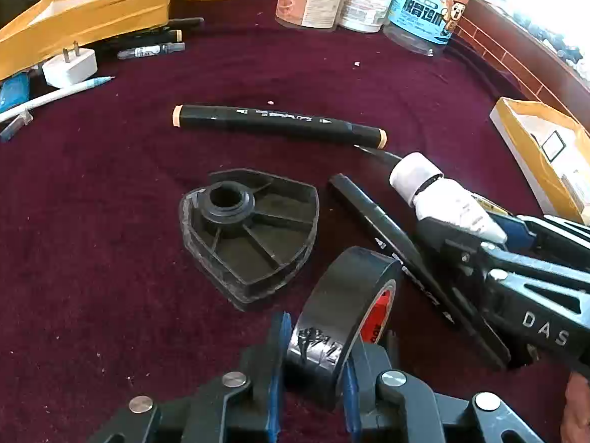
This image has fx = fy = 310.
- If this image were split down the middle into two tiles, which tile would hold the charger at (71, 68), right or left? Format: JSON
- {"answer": "left"}
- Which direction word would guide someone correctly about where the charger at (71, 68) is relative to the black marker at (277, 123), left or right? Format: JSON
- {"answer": "left"}
